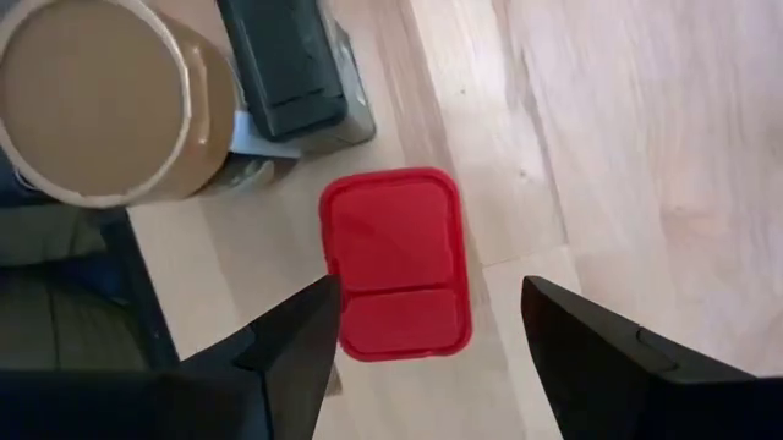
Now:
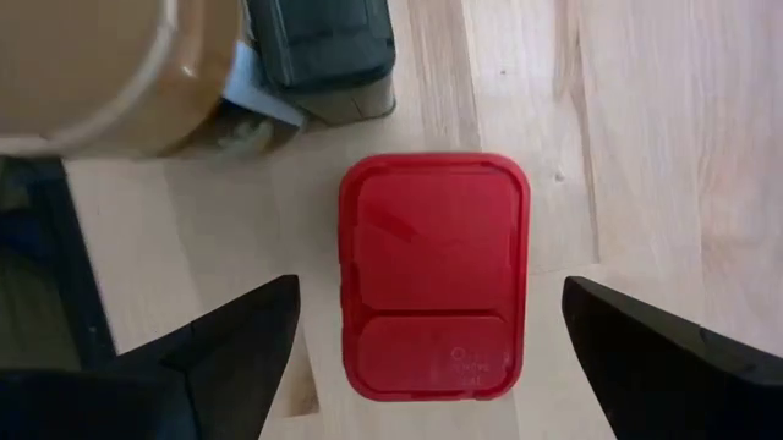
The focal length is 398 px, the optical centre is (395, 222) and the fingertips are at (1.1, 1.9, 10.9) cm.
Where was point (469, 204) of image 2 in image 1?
[413, 206]
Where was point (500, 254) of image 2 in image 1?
[440, 242]
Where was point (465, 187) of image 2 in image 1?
[407, 194]
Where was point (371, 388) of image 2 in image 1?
[358, 351]
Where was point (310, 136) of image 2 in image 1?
[309, 164]
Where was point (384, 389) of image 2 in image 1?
[368, 351]
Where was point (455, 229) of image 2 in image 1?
[404, 226]
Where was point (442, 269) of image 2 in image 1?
[399, 256]
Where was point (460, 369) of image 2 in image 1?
[423, 332]
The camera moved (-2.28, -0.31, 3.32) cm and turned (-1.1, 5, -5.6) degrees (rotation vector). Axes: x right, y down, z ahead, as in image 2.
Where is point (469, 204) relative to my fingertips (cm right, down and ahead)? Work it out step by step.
Match in image 1: (413, 206)
Lens distortion: small
Without the rotation = (413, 206) rotated by (1.1, -5, 5.6) degrees = (380, 198)
Shift in x = 380 - 469 = -89 px
Pixels from centre = 380 - 395 = -15 px
Depth = (focal length * move right - pixels from centre * move ahead) / shift = (398 * (-2.28) - (-15) * 3.32) / (-89) = (-907.44 - (-49.8)) / (-89) = -857.64 / (-89) = 9.6 cm
Right of the camera = (x - centre x) * depth / focal length = (469 - 395) * 9.6 / 398 = 1.8 cm
Down from the camera = (y - centre y) * depth / focal length = (204 - 222) * 9.6 / 398 = -0.4 cm
Offset = (right, down, depth) - fingertips = (1.8, -0.4, 9.6) - (1.1, 1.9, 10.9) = (0.7, -2.3, -1.3) cm
If I closed now, would that point be between the fingertips? no
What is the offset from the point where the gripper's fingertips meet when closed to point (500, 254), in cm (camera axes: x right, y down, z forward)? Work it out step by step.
Match in image 1: (440, 242)
Lens distortion: small
Without the rotation = (440, 242) rotated by (1.1, -5, 5.6) degrees = (403, 237)
Shift in x = 403 - 500 = -97 px
Pixels from centre = 403 - 395 = 8 px
Depth = (focal length * move right - pixels from centre * move ahead) / shift = (398 * (-2.28) - 8 * 3.32) / (-97) = (-907.44 - 26.56) / (-97) = -934 / (-97) = 9.6 cm
Right of the camera = (x - centre x) * depth / focal length = (500 - 395) * 9.6 / 398 = 2.5 cm
Down from the camera = (y - centre y) * depth / focal length = (254 - 222) * 9.6 / 398 = 0.8 cm
Offset = (right, down, depth) - fingertips = (2.5, 0.8, 9.6) - (1.1, 1.9, 10.9) = (1.4, -1.1, -1.3) cm
If I closed now, would that point be between the fingertips? maybe
